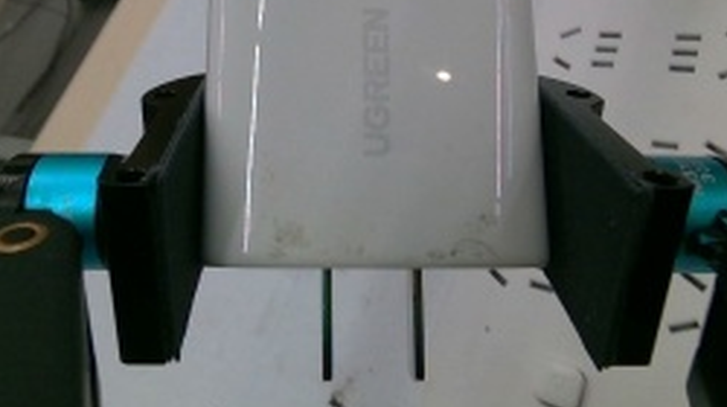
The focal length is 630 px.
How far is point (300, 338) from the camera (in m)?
0.267
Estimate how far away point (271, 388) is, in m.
0.261
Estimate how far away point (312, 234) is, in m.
0.081
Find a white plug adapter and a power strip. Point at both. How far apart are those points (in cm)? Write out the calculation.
White plug adapter: at (373, 170), depth ≈ 8.2 cm
Power strip: at (670, 10), depth ≈ 22.4 cm
Difference in the image plane ≈ 12.9 cm
Depth difference = 22.4 - 8.2 = 14.2 cm
Distance = √(difference in the image plane² + depth difference²) = √(12.9² + 14.2²) = 19.2 cm
